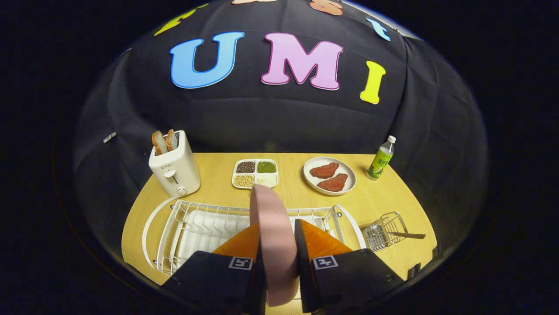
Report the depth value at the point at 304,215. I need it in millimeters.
365 mm
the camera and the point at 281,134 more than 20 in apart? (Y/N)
Y
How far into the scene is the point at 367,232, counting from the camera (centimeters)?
28.3 cm
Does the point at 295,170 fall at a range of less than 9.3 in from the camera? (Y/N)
N
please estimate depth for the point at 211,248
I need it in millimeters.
247 mm
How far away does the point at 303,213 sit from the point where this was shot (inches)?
14.5 in
